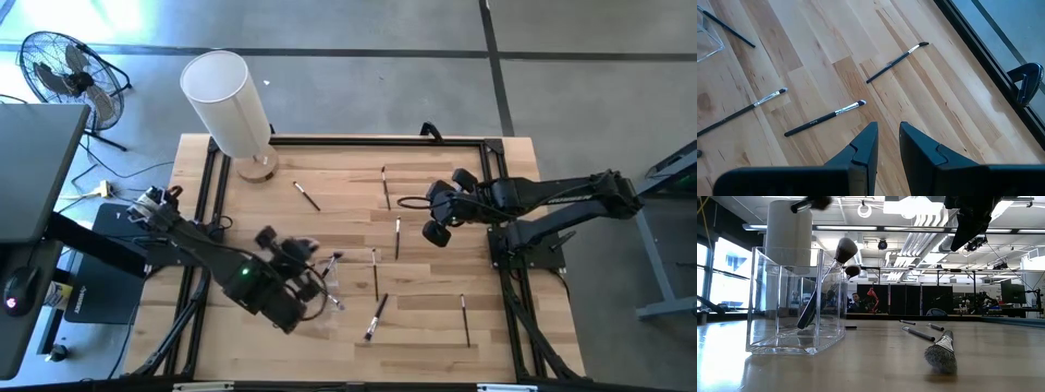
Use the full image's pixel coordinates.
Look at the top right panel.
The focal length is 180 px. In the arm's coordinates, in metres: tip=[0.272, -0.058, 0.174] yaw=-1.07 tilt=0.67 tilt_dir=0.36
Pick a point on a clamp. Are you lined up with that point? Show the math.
Clamp: pixel (1026, 81)
Going straight down, the gripper lands at: (868, 143)
Offset right in the picture ≈ 0.314 m
Offset up in the picture ≈ 0.121 m
Picture right, in the arm's axes = (cos(yaw), sin(yaw)) = (cos(-1.07), sin(-1.07)) = (0.480, -0.877)
Picture up, in the arm's axes = (-sin(yaw), cos(yaw)) = (0.877, 0.480)
Move = offset right × picture right + offset up × picture up = 0.314 × (0.480, -0.877) + 0.121 × (0.877, 0.480) = (0.257, -0.217) m
Goal = tip + move = (0.272, -0.058) + (0.257, -0.217) = (0.529, -0.275) m
Length of the move = √(0.257² + (-0.217)²) = 0.336 m
Lined up (within 0.02 m)? 0.336 ≥ 0.02, so no
